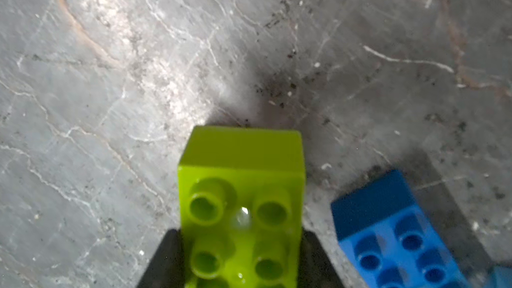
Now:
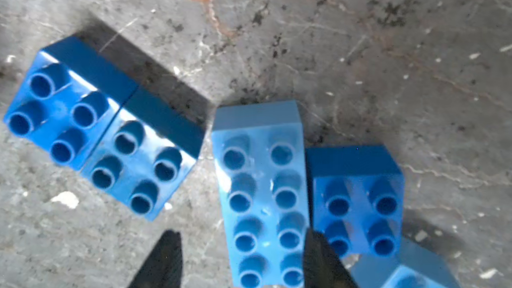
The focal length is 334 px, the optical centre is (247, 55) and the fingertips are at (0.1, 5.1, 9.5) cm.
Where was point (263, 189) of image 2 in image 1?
out of view
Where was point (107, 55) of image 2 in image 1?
[419, 194]
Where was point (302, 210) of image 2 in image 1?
out of view
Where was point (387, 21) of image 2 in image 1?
out of view
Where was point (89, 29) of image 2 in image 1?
[416, 168]
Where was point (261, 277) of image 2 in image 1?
out of view
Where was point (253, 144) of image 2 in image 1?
out of view
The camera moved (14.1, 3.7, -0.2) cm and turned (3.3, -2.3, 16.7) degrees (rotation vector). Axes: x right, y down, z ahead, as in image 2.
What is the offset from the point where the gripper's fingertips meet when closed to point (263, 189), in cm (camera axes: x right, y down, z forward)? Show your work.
Match in image 1: out of view, so can't triangulate
Depth ≈ 11.9 cm
Right of the camera ≈ 0.6 cm
Down from the camera ≈ 4.5 cm
Offset = (right, down, depth) − fingertips = (0.6, 4.5, 11.9) − (0.1, 5.1, 9.5) = (0.5, -0.6, 2.4) cm
Between the fingers? no
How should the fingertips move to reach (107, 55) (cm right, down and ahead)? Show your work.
Match in image 1: (419, 194)
Lens distortion: small
With the camera's turn undone = (419, 194) rotated by (-3.3, 2.3, -16.7) degrees = (478, 160)
Shift in x = 478 − 107 = 371 px
Pixels from centre = 478 − 247 = 231 px
Depth = (focal length × move right − pixels from centre × move ahead) / shift = (334 × 14.1 − 231 × (-0.2)) / 371 = (4709.4 − (-46.2)) / 371 = 4755.6 / 371 = 12.8 cm
Right of the camera = (x − centre x) × depth / focal length = (107 − 247) × 12.8 / 334 = -5.4 cm
Down from the camera = (y − centre y) × depth / focal length = (55 − 55) × 12.8 / 334 = 0.0 cm
Offset = (right, down, depth) − fingertips = (-5.4, 0.0, 12.8) − (0.1, 5.1, 9.5) = (-5.5, -5.1, 3.3) cm
Between the fingers? no
